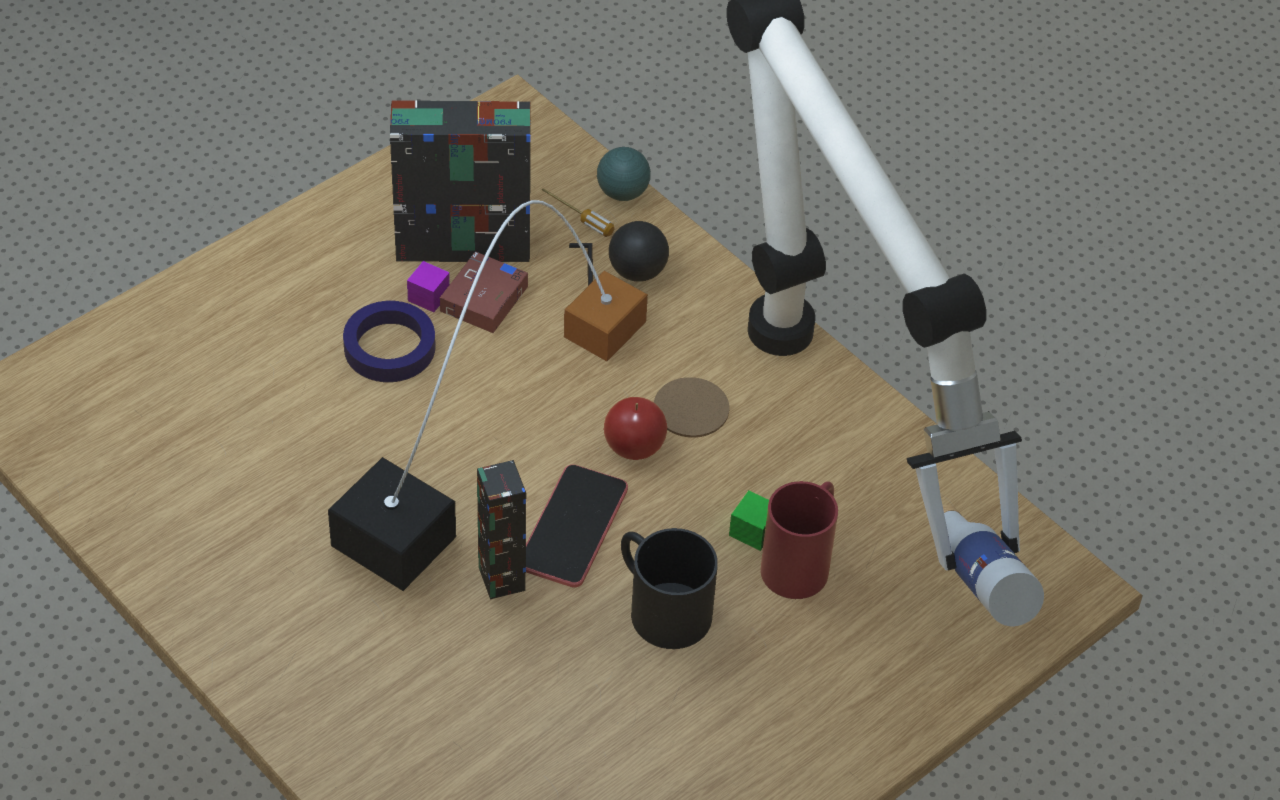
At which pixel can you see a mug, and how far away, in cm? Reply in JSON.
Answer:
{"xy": [671, 586], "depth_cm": 284.5}

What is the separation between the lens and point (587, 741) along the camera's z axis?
2716 mm

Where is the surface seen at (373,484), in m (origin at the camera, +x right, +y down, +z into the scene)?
(-0.290, 0.092, 2.839)

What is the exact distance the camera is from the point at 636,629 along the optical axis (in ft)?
9.208

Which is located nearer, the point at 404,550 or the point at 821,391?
the point at 404,550

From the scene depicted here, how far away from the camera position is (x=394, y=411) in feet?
9.830

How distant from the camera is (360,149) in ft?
14.228

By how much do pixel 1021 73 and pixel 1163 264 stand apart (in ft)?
1.593

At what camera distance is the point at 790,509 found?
283.9 centimetres

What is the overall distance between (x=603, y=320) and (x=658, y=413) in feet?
0.515

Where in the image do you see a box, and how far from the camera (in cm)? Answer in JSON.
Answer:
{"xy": [501, 529], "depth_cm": 274.0}

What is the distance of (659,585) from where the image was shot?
2.845 metres

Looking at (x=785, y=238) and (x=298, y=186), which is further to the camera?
(x=298, y=186)

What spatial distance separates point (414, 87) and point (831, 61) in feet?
2.369

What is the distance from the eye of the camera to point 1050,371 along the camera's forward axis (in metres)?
4.075

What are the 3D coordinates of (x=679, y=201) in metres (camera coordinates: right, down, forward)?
(0.065, -0.326, 4.286)

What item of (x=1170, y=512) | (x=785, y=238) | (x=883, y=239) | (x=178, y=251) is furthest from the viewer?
(x=178, y=251)

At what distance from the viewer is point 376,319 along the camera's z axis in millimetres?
3071

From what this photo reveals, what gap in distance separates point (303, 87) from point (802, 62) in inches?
71.21
